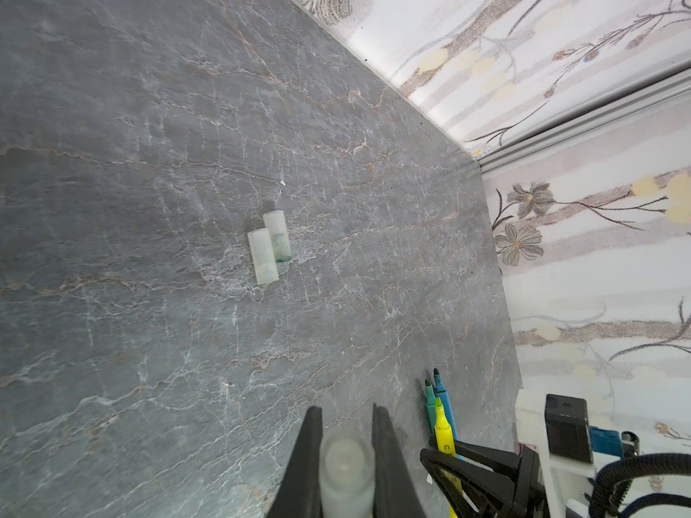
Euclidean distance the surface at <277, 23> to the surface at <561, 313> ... 0.745 m.
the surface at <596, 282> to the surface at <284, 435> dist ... 0.715 m.
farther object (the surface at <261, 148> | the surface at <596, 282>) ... The surface at <596, 282>.
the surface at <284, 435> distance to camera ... 0.201 m.
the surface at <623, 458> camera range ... 0.191 m.
